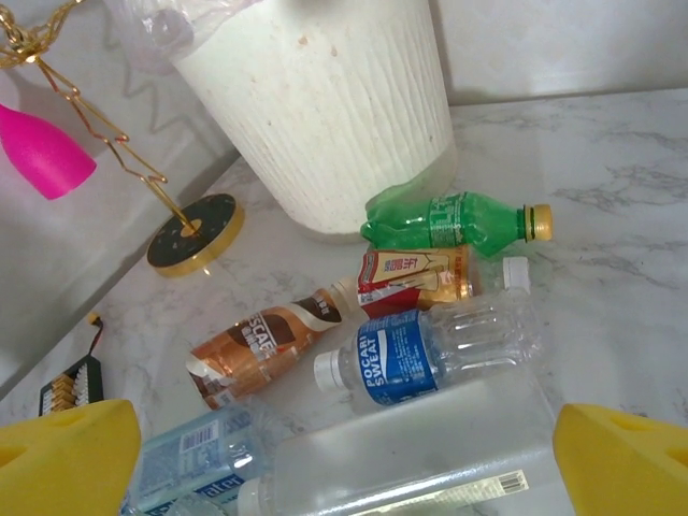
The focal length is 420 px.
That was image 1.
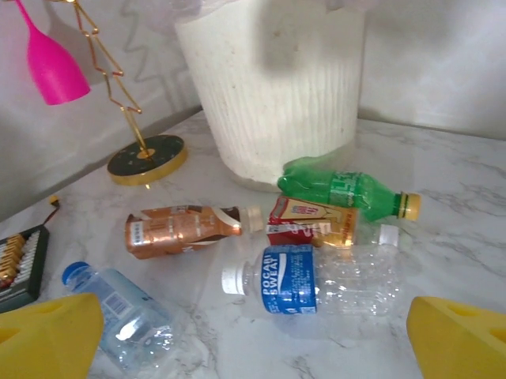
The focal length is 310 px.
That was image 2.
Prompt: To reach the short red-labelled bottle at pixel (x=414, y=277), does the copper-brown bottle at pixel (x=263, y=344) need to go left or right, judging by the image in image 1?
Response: right

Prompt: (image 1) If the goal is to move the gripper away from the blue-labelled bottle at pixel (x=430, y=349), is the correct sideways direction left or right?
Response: left

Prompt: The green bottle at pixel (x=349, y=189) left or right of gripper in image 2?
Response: right

